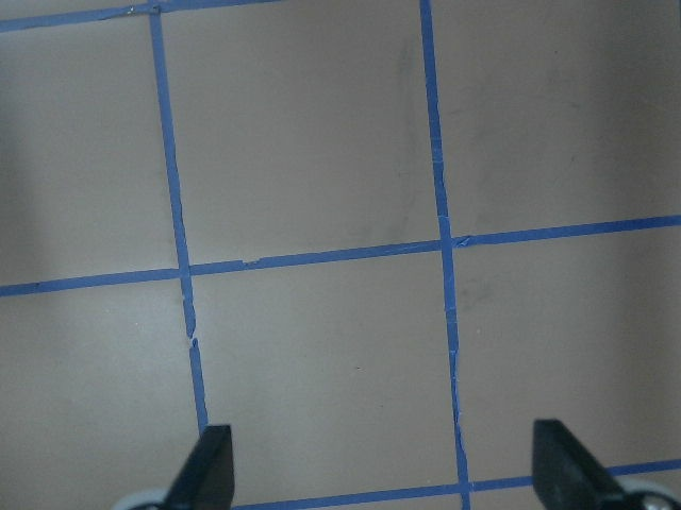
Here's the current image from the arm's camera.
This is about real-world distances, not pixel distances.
Calculate the distance from point column 364, row 193 to point column 535, row 107.
17.4 centimetres.
What's the distance from my viewpoint to point column 482, row 81?
44.6 centimetres.
How far are point column 482, row 81 and point column 9, row 98 from each other?
42.7 centimetres.
Does point column 79, row 377 lie beyond 80 centimetres of the camera? Answer yes or no.
No.
How far away does point column 415, row 406 sit from the point where this was shot?
47.4 centimetres.
